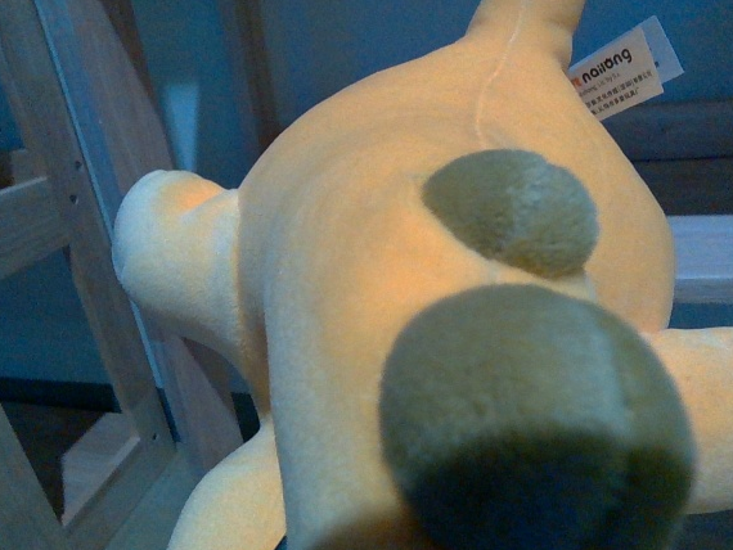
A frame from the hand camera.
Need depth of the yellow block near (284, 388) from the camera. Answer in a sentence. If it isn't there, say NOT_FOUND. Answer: NOT_FOUND
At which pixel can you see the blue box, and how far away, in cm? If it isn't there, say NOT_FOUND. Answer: NOT_FOUND
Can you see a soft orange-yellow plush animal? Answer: Yes.
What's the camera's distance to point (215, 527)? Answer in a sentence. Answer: That's 10.3 centimetres.
